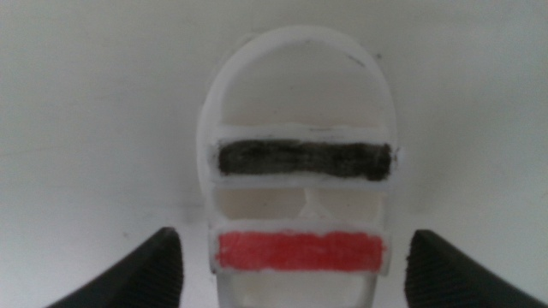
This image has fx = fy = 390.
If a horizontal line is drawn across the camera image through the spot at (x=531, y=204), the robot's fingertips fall below it.
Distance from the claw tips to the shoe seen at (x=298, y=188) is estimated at 2.5 centimetres.
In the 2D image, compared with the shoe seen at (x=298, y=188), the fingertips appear lower.
